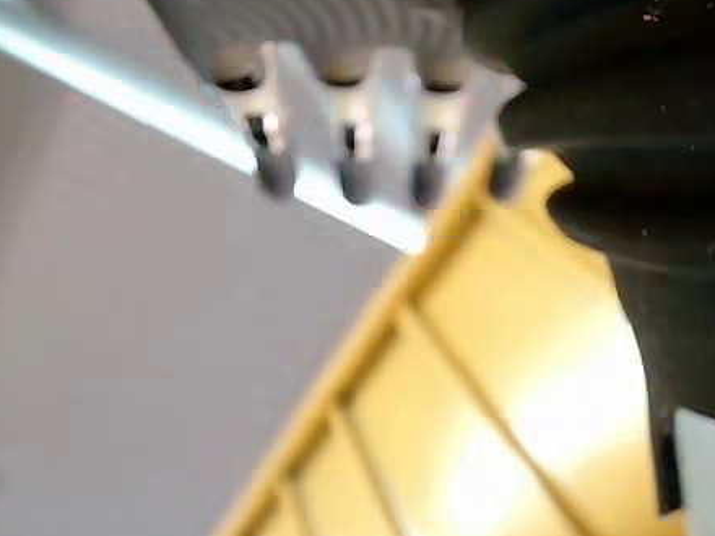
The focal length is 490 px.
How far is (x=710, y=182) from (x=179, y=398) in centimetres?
114.4

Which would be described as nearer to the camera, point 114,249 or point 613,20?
point 613,20

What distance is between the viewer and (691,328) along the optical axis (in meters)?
0.065

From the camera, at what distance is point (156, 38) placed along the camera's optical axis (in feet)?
2.364

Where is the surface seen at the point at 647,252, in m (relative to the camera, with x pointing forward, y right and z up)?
(0.060, 0.035, 0.002)

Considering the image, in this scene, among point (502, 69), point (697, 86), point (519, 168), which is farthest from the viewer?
point (519, 168)

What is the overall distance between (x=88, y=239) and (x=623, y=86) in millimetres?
894

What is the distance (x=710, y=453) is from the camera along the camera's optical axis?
0.231ft

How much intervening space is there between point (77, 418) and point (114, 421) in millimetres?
71

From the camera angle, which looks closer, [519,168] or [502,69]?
[502,69]

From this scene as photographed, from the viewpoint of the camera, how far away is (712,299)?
0.062m

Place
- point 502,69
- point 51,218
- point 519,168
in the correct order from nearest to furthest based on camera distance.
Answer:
point 502,69 → point 519,168 → point 51,218

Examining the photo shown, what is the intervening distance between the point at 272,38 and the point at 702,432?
0.102 m

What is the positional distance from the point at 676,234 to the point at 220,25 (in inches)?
3.45

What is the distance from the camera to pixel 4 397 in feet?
2.955

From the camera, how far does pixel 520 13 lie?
6.5cm

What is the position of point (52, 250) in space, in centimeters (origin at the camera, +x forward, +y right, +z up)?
(80.4, -48.7, 2.6)

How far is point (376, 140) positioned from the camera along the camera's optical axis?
0.429ft

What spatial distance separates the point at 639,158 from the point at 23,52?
80.6 cm

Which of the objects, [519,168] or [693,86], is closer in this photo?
[693,86]

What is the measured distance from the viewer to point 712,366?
0.065 meters

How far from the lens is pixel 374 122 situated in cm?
12.4

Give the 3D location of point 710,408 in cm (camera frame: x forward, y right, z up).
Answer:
(6.7, 5.0, -2.0)
